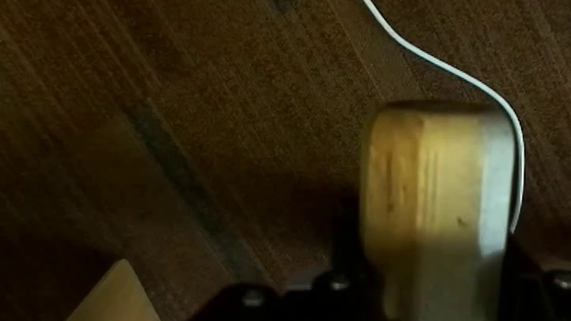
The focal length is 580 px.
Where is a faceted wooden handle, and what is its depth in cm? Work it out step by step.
Pixel: (434, 181)
Opposite edges: (361, 235), (504, 248)
Size in the image = √((504 − 361)² + (248 − 235)²) = 144 px
Actual size ≈ 3.5 cm
Distance from the camera = focal length × actual size / size in the image = 580 × 3.5 / 144 = 14.1 cm
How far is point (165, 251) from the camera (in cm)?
104.2
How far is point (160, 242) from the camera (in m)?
1.037
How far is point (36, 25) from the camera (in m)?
0.925
